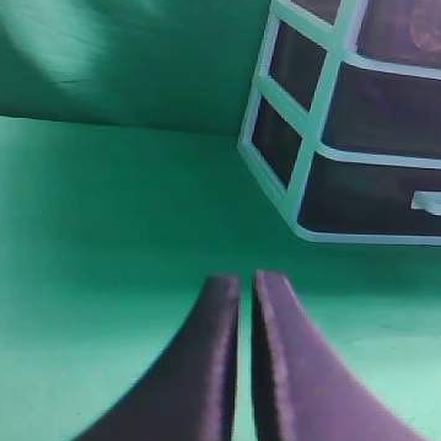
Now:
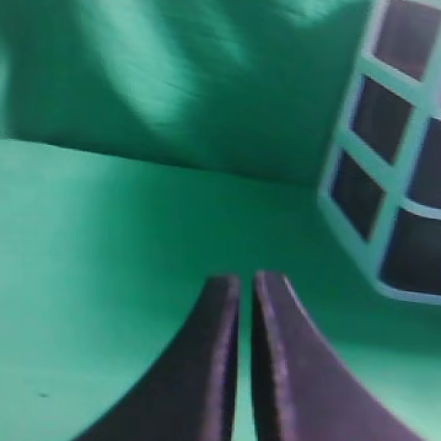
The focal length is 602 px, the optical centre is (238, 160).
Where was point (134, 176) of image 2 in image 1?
[45, 138]
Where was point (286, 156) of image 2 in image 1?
[207, 106]
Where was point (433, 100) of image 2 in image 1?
[344, 44]
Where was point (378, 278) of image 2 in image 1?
[298, 222]
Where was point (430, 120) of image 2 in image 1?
[342, 65]
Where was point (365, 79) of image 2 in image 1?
[280, 23]
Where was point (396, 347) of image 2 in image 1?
[317, 289]
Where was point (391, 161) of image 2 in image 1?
[307, 107]
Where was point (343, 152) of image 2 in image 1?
[262, 99]
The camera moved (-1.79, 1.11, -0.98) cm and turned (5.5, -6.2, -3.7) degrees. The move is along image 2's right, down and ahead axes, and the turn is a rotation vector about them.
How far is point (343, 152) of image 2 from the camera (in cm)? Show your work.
Same point in image 1: (262, 99)
Lens distortion: small
Corrected for the turn = (262, 99) rotated by (-5.5, 6.2, 3.7) degrees = (330, 160)
Disparity in x = 330 - 343 = -13 px
Pixels from centre = 330 - 238 = 92 px
Depth = (focal length * move right - pixels from centre * move ahead) / disparity = (602 * (-1.79) - 92 * (-0.98)) / (-13) = (-1077.58 - (-90.16)) / (-13) = -987.42 / (-13) = 76.0 cm
